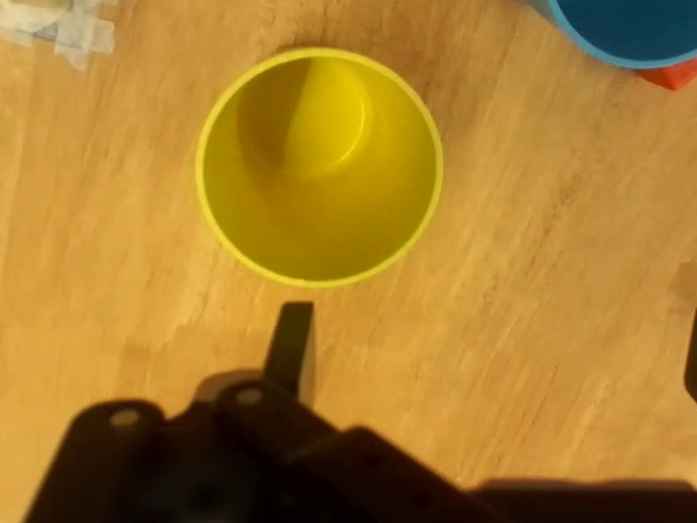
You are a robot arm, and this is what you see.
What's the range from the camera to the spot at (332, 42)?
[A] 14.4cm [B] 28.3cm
B
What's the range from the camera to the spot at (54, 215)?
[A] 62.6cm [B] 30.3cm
B
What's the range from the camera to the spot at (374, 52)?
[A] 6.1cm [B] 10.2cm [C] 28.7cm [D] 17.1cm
C
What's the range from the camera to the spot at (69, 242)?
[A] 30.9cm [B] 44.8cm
A
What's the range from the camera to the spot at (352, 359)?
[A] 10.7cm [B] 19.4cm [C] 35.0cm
C
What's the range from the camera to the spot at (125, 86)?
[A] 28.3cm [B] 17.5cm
A
